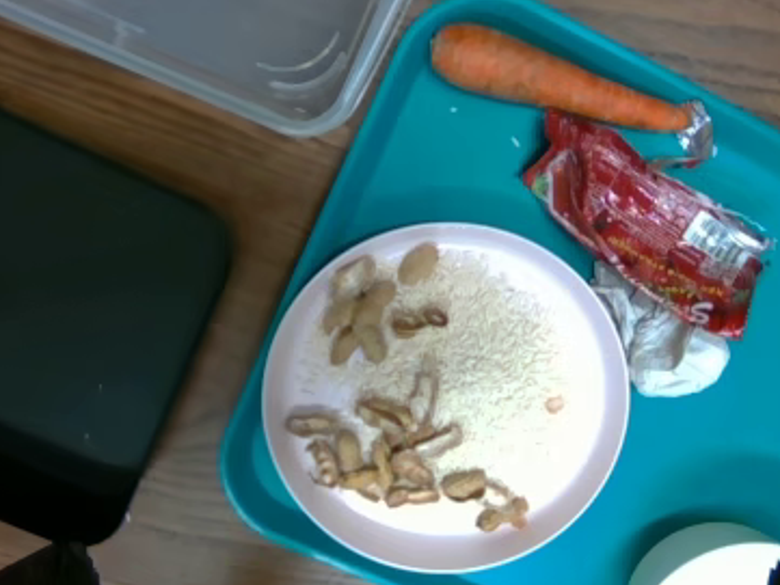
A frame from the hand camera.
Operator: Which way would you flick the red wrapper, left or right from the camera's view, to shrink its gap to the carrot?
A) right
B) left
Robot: B)
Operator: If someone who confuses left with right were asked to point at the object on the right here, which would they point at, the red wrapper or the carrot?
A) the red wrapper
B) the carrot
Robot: B)
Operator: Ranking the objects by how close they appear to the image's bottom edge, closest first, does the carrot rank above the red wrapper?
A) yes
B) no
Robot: B)
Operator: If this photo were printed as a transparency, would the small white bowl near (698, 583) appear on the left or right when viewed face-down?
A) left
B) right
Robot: A)
